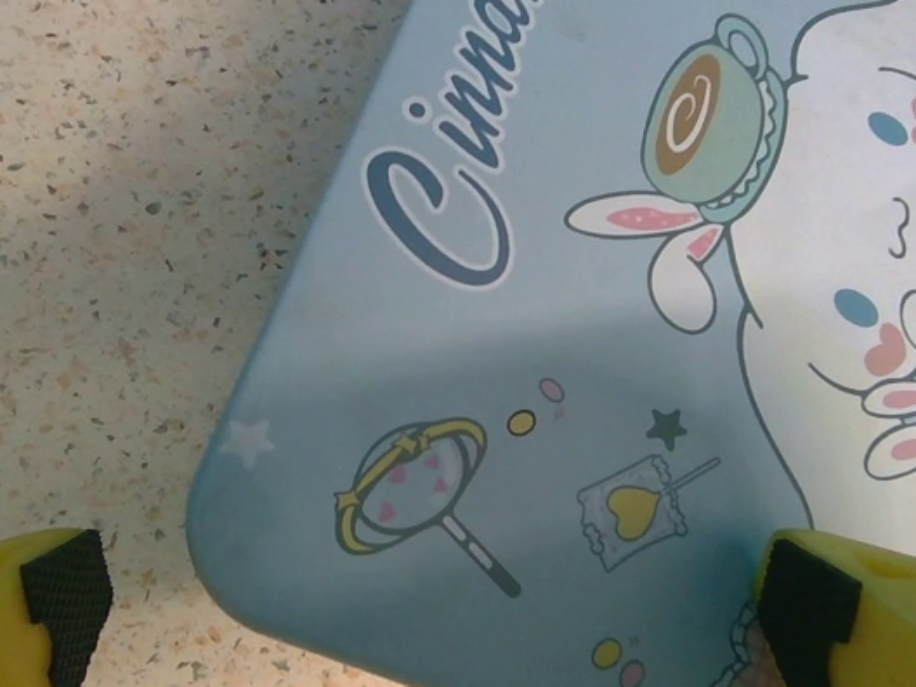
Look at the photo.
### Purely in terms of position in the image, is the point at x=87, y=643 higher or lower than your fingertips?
The point at x=87, y=643 is lower in the image.

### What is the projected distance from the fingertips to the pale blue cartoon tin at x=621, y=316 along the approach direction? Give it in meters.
0.018 metres ahead.

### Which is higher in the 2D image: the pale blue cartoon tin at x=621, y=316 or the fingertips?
The pale blue cartoon tin at x=621, y=316 is higher in the 2D image.

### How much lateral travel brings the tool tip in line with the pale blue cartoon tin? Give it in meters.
About 0.027 metres to the right, I think.

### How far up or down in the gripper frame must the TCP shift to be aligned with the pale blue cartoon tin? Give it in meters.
Jog 0.030 metres up.

